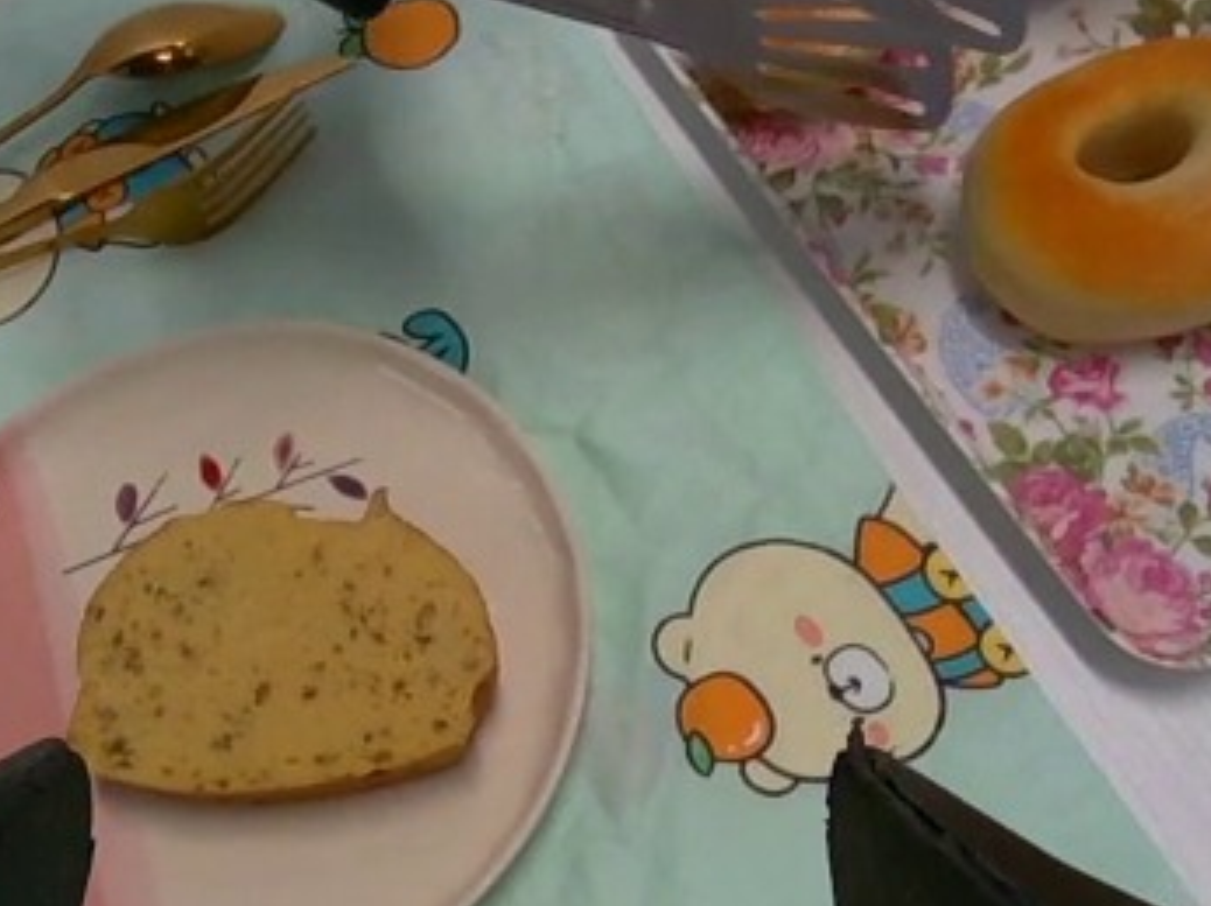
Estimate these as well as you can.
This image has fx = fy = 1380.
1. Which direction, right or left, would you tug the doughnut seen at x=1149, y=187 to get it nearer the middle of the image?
left
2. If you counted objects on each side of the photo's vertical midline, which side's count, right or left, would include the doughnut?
right
